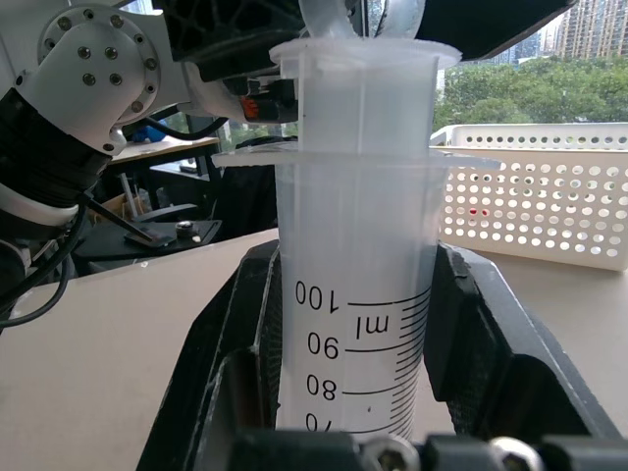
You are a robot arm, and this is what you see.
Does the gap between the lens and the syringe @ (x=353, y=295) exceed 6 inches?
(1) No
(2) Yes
(1)

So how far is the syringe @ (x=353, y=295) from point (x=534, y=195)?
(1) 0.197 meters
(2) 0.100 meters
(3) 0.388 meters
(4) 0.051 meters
(3)

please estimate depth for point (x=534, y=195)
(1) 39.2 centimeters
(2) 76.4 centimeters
(1)

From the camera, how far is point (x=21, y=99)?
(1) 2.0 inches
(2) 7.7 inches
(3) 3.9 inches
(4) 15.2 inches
(2)

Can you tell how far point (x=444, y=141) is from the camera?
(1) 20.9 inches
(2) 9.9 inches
(1)

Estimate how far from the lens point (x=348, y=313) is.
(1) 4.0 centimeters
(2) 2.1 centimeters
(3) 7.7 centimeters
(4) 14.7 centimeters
(3)

